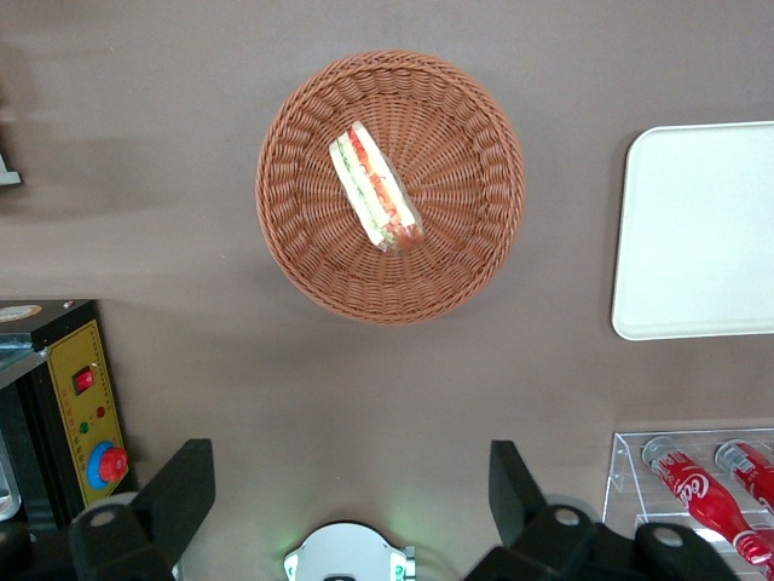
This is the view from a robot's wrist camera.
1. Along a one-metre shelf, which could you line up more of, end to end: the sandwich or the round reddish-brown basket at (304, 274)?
the sandwich
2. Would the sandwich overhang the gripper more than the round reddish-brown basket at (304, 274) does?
no
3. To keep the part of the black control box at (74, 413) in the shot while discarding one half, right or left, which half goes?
right
